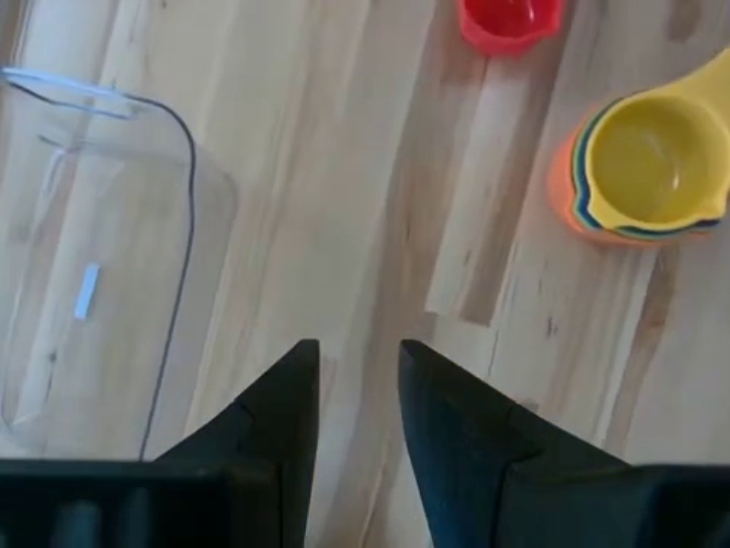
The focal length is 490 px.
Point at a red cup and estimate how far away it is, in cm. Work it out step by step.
Pixel: (504, 23)
Opposite edges: (461, 27), (560, 27)
Apparent size = 560 - 461 = 99 px
Actual size: about 5.8 cm
Distance = focal length * actual size / apparent size = 490 * 5.8 / 99 = 28.7 cm
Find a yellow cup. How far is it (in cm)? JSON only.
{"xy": [669, 139], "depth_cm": 26.5}
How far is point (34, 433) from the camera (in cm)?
36.4
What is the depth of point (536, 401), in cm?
32.0
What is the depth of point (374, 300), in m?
0.33
